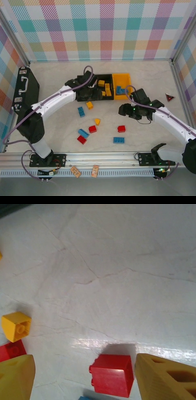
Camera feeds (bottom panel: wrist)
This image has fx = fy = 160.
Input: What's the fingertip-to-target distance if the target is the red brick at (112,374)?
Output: 89 mm
